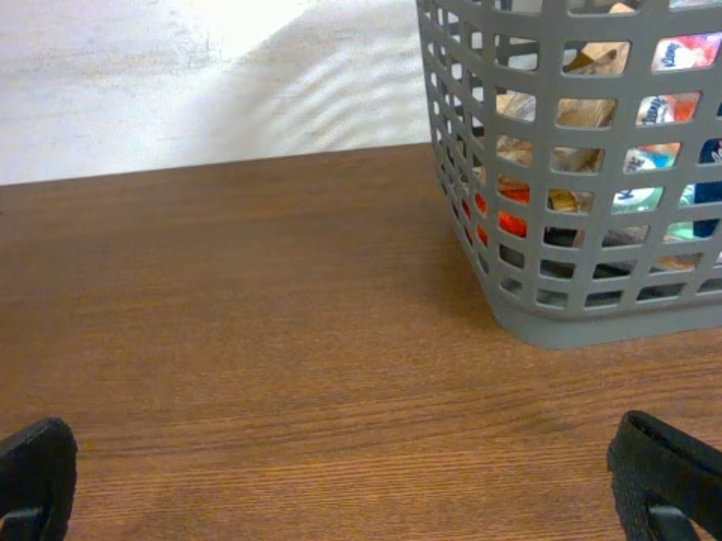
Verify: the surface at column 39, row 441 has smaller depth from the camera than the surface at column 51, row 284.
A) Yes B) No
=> A
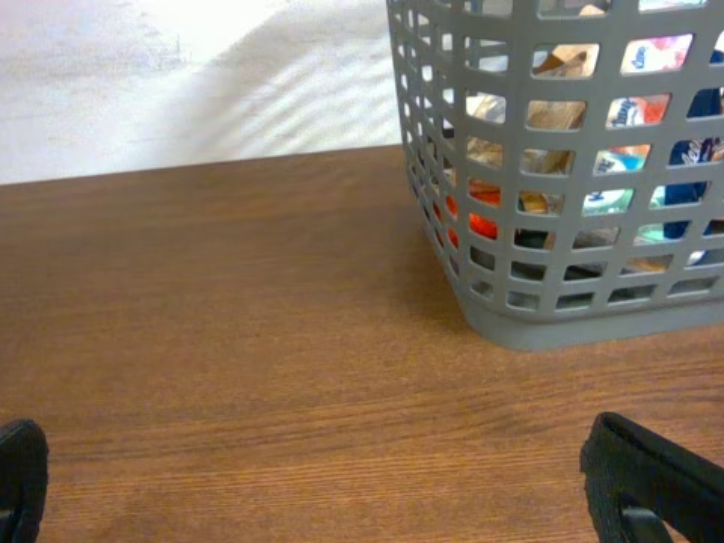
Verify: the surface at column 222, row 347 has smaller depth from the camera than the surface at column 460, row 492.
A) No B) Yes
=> A
